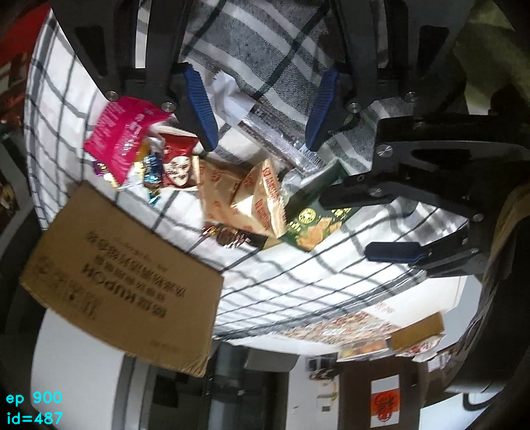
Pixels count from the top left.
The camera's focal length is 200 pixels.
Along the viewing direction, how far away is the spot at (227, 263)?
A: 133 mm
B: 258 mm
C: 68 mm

B: 258 mm

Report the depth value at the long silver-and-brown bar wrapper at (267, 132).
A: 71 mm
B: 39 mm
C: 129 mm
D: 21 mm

C: 129 mm

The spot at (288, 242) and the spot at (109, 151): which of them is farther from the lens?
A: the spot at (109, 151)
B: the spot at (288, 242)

B: the spot at (288, 242)

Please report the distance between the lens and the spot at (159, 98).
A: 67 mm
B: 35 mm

A: 67 mm

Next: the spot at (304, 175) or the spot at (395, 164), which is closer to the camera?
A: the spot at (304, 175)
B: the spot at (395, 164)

B: the spot at (395, 164)

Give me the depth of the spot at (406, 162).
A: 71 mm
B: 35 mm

A: 71 mm

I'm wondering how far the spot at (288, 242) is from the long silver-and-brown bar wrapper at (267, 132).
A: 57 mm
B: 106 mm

B: 106 mm

